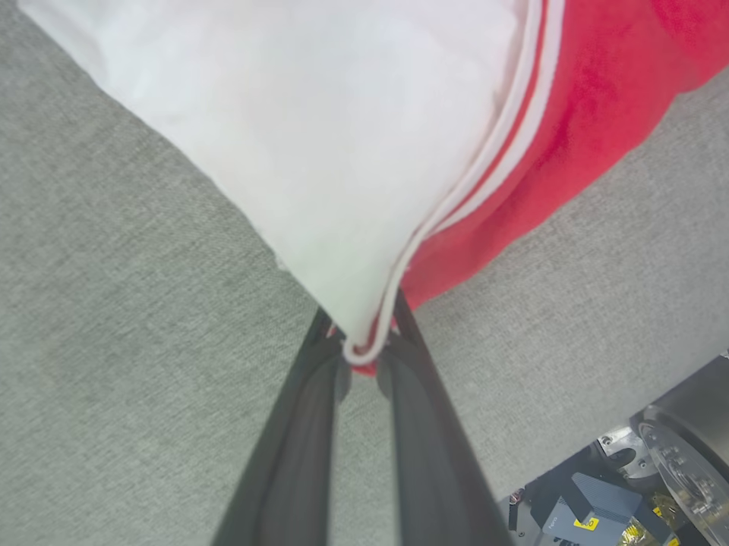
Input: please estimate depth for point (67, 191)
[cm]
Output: Approximately 11.5 centimetres
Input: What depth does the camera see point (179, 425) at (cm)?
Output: Approximately 13.8 centimetres
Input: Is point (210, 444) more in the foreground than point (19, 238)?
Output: No
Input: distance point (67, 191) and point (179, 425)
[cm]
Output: Approximately 8.8 centimetres
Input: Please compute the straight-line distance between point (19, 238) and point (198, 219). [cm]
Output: Approximately 5.7 centimetres
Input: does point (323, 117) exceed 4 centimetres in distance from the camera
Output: Yes
